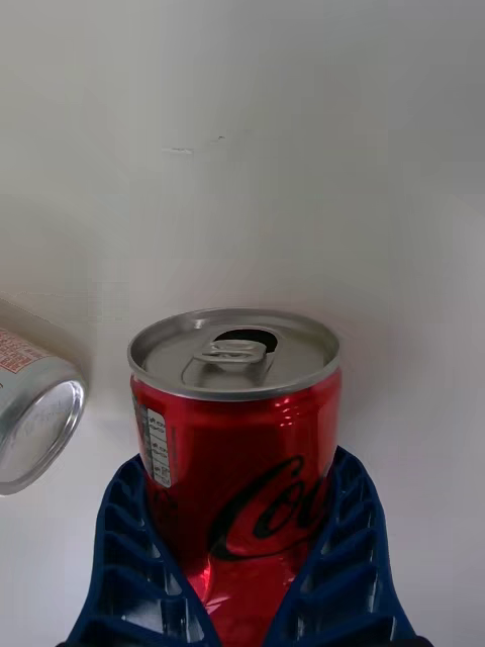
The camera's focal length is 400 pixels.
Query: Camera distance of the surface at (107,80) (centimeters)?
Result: 11.8 cm
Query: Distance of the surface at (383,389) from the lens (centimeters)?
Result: 12.8 cm
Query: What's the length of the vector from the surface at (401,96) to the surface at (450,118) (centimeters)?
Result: 1.3 cm
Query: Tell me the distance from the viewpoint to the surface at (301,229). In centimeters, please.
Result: 11.7 cm
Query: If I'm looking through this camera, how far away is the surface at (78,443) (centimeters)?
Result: 18.2 cm
